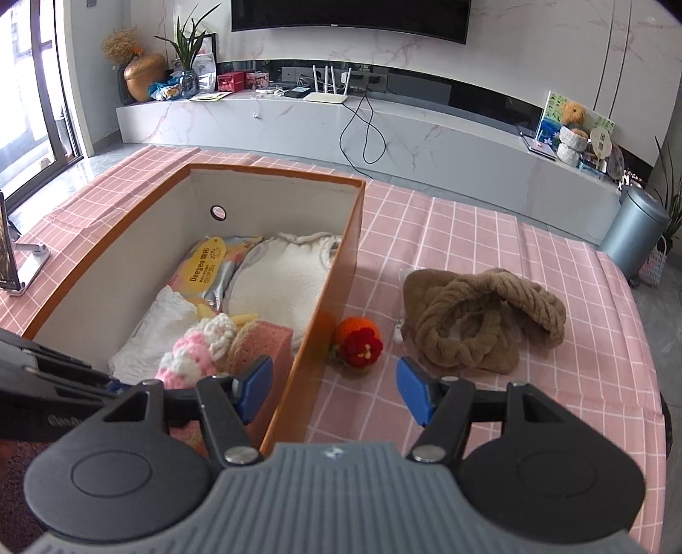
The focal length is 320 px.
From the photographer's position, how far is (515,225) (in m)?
0.481

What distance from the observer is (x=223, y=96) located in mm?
1466

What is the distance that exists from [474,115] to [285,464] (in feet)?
5.507

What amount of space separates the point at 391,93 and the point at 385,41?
283 mm

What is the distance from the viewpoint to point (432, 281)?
0.995ft

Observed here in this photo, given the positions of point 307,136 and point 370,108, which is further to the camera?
point 307,136

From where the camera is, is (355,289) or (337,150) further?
(337,150)

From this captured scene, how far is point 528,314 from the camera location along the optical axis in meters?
0.278

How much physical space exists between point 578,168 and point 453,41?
80.8cm

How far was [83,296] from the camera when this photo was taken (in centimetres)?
21.7

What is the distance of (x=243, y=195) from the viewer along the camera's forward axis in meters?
0.352

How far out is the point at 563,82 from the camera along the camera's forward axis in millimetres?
965

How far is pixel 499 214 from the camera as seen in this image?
50.5 cm

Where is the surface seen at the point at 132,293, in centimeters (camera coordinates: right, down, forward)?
(-21.5, 0.6, 28.7)

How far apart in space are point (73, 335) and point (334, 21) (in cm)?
158.7

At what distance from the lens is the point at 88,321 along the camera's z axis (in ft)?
0.745

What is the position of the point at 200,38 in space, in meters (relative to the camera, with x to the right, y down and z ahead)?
(-0.790, -1.448, 1.298)

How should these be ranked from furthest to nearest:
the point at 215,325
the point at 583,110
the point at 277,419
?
the point at 583,110
the point at 215,325
the point at 277,419

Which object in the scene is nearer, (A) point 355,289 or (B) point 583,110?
(A) point 355,289

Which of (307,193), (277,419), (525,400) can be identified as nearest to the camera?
(525,400)

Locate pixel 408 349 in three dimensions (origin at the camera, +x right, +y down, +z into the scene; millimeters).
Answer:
(72, 62, 308)

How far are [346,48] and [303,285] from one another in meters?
1.544

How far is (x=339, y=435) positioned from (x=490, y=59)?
159.8cm
